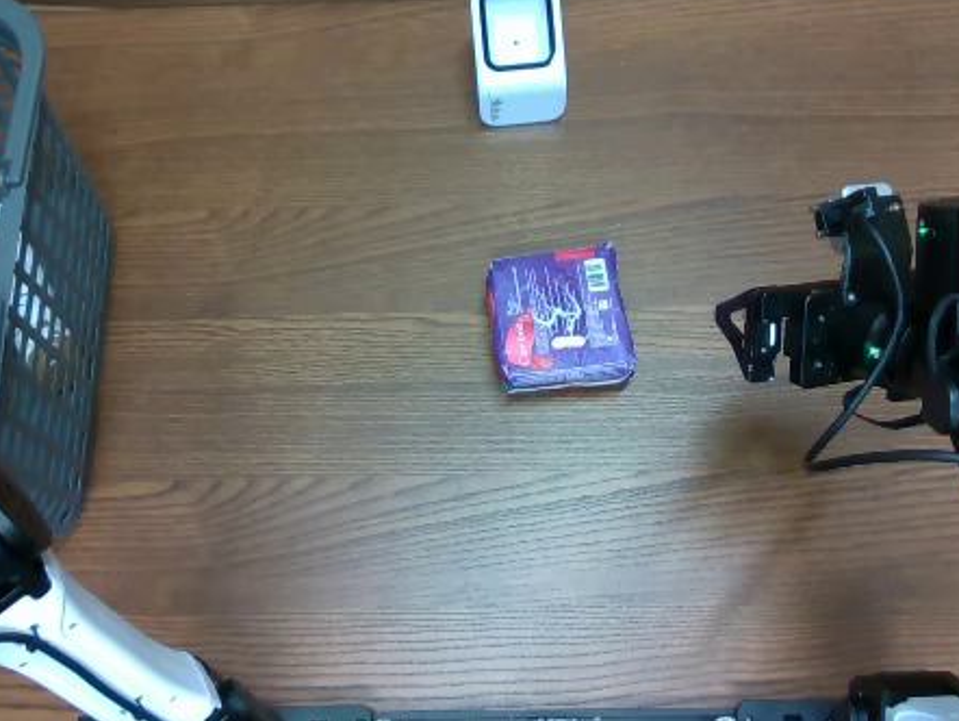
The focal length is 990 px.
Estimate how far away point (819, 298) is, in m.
0.653
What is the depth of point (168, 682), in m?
0.648
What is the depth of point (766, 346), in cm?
67.1
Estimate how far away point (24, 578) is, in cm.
52.9
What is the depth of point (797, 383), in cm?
66.4
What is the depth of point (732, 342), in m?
0.717
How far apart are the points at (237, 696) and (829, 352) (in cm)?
47.7
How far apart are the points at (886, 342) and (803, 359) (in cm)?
5.5
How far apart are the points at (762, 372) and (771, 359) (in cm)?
1.1
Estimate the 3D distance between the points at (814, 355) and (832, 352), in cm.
1.2
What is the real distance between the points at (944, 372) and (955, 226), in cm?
8.8
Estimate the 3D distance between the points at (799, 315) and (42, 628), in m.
0.500
